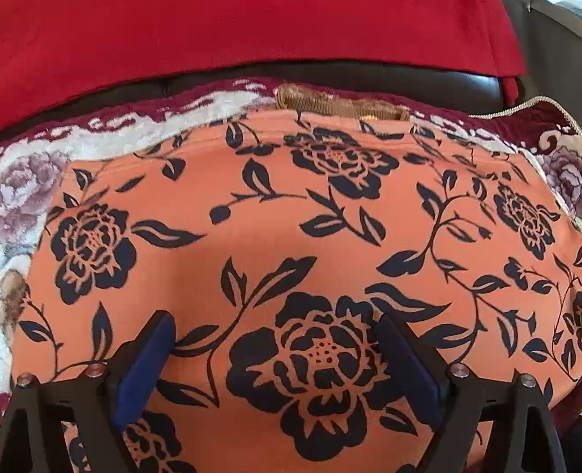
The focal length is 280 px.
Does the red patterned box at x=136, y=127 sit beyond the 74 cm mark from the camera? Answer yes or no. not in view
